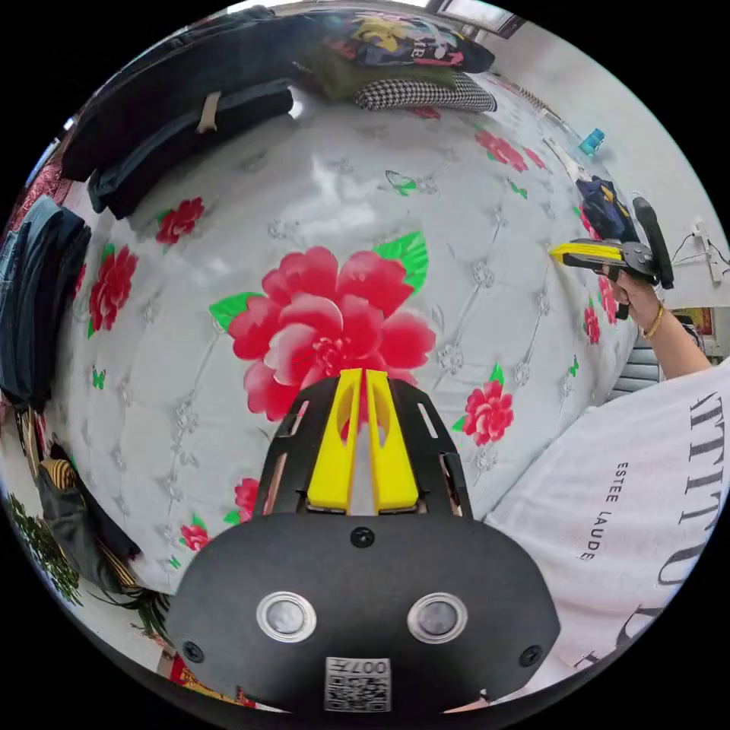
camera-to-point at 446,388 distance: 25 cm.
camera depth of the point at 471,255: 25 cm.
greater camera distance (the point at 503,242, the point at 218,477): The point at 503,242.
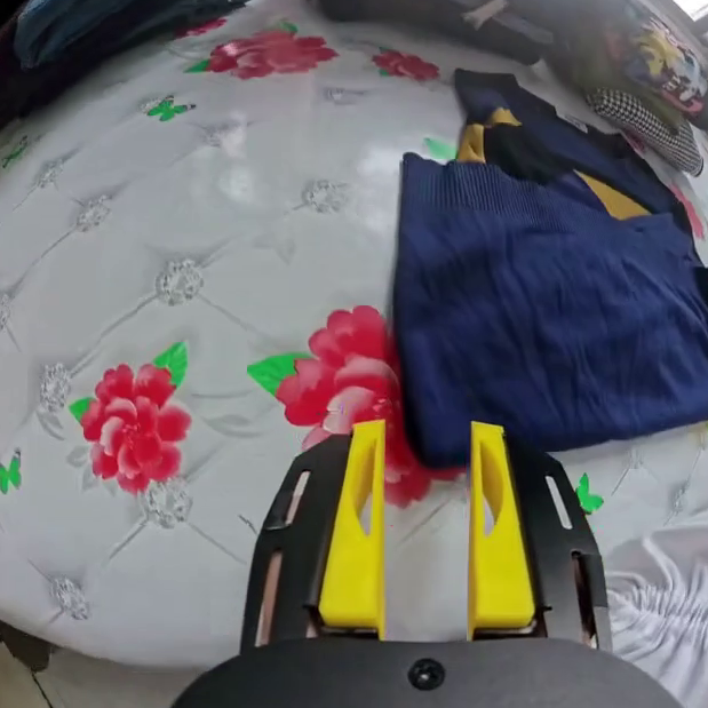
camera-to-point at 687,365 distance: 28 cm.
camera depth of the point at 607,229: 31 cm.
greater camera distance (the point at 216,630, the point at 578,430): The point at 578,430.
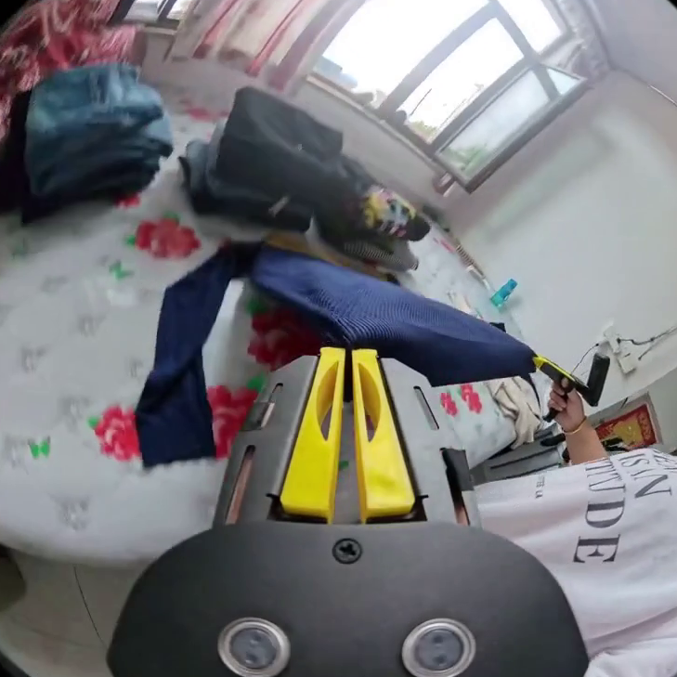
camera-to-point at 217,315 distance: 53 cm.
camera depth of the point at 267,198: 71 cm.
greater camera distance (the point at 467,155, the point at 543,203): The point at 467,155.
